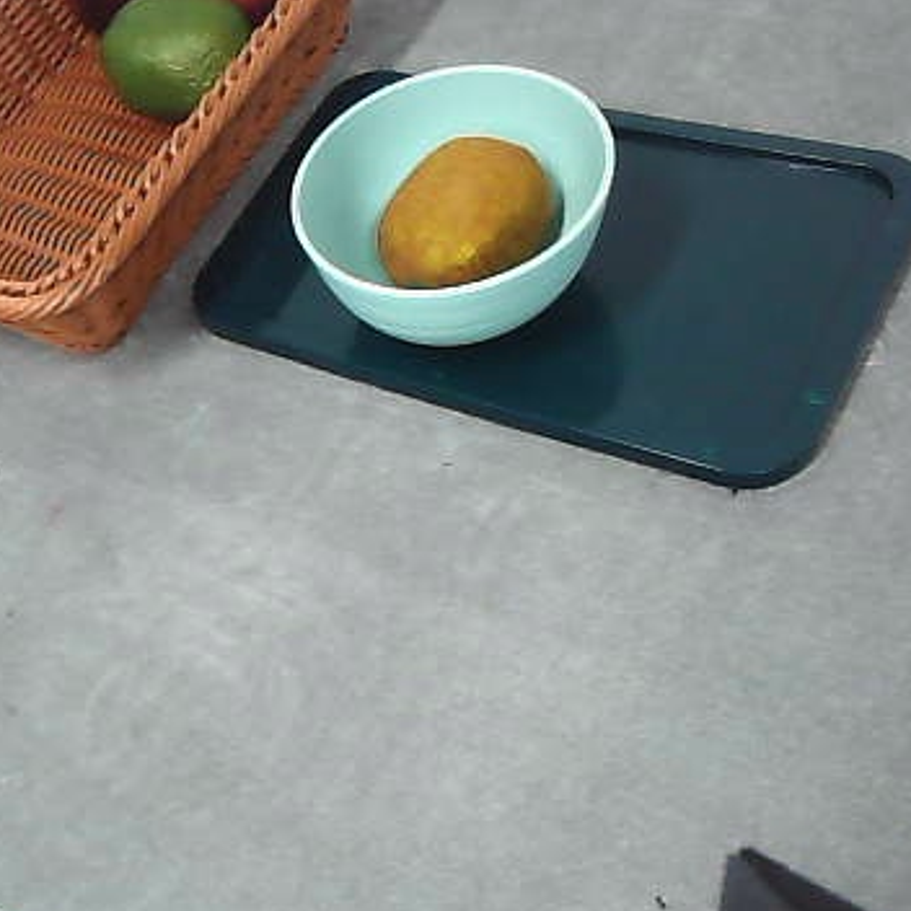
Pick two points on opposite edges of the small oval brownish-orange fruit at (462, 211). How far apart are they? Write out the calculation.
Real size ≈ 6.7 cm
Opposite edges: (381, 218), (556, 203)
Size in pixels = √((556 - 381)² + (218 - 203)²) = 176 px
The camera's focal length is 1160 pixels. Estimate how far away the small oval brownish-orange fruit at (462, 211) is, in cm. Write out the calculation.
Depth = focal length · real size / size in pixels = 1160 · 6.7 / 176 = 44.2 cm
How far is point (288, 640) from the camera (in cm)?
42.3
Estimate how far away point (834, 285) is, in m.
0.435
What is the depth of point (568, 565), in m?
0.410
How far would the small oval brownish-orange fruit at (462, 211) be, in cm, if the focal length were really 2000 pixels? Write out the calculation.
Depth = focal length · real size / size in pixels = 2000 · 6.7 / 176 = 76.1 cm
